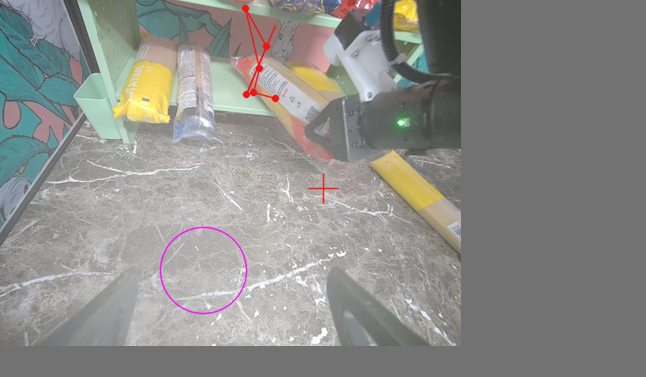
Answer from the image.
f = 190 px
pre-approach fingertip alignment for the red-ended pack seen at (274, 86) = 3 inches right and 2 inches up
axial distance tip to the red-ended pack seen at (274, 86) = 12 inches
